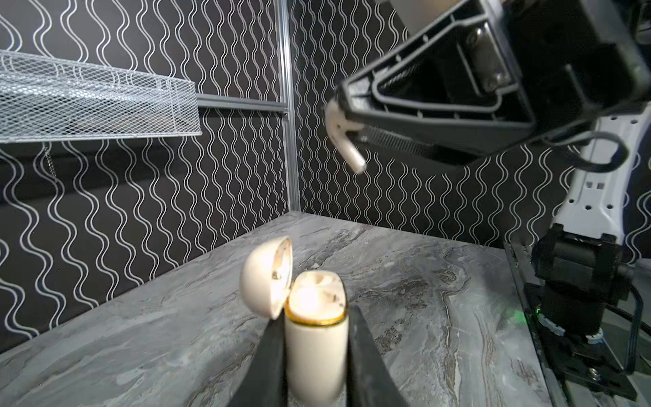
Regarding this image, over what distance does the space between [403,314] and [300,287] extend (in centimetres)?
39.5

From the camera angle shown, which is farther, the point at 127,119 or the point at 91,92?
the point at 127,119

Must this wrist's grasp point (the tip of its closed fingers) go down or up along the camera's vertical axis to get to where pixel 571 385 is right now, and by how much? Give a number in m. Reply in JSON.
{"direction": "down", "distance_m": 0.175}

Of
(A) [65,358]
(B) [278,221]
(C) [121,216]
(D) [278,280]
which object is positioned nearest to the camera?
(D) [278,280]

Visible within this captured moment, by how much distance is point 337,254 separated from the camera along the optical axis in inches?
23.93

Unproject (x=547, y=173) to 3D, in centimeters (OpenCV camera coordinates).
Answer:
(54.9, -3.7, 54.8)

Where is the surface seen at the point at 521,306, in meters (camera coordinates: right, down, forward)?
(0.364, 0.195, 0.409)

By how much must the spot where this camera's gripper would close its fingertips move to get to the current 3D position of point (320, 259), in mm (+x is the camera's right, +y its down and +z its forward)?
(3, 115, 494)

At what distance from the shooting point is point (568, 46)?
8.9 cm

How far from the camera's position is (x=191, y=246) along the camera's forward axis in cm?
65.0

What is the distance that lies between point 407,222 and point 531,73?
708mm

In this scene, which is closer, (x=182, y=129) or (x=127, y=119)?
(x=127, y=119)

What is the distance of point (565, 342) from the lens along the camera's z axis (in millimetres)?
324

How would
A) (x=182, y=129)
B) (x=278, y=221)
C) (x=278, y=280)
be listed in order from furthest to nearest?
(x=278, y=221), (x=182, y=129), (x=278, y=280)

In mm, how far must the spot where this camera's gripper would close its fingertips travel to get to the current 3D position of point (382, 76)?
100

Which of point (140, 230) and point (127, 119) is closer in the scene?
point (127, 119)

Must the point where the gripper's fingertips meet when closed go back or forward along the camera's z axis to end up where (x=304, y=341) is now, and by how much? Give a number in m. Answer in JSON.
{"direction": "back", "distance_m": 0.026}

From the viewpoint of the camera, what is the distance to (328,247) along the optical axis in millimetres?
648

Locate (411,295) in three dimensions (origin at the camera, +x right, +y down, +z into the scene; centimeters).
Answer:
(18.0, 19.2, 44.6)

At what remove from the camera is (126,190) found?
20.47 inches

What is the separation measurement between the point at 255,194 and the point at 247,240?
0.182 meters

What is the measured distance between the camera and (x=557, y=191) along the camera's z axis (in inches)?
21.51

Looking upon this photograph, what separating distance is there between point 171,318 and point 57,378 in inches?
5.42

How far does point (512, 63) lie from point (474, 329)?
0.409 m

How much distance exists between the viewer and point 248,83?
781 mm

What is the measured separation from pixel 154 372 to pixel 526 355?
20.71 inches

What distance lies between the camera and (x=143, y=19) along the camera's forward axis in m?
0.526
